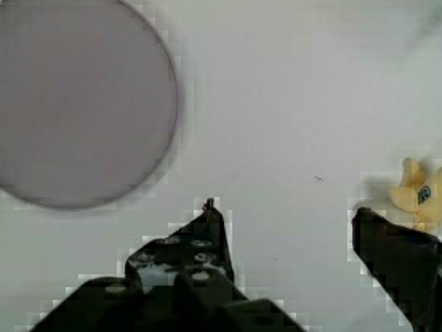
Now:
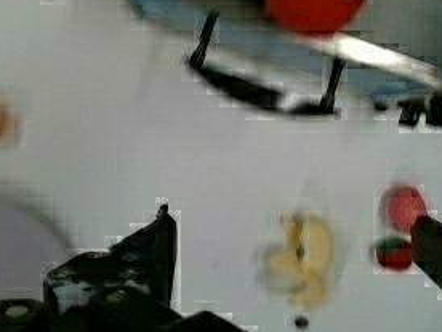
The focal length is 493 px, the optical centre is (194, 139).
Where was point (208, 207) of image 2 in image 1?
out of view
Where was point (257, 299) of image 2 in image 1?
out of view
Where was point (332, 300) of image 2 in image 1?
out of view
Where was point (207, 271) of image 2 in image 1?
out of view
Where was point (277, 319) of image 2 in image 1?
out of view
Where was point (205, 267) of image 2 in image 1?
out of view
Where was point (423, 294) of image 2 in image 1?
out of view
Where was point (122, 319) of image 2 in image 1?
on the gripper
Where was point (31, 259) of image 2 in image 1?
out of view
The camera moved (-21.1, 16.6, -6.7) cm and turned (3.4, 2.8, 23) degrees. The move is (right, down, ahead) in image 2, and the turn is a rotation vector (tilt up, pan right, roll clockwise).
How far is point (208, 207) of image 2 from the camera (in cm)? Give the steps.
Same point in image 1: out of view, so can't triangulate
Depth: about 56.3 cm
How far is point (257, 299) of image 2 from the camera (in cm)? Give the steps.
Same point in image 1: out of view, so can't triangulate
Depth: about 55.5 cm
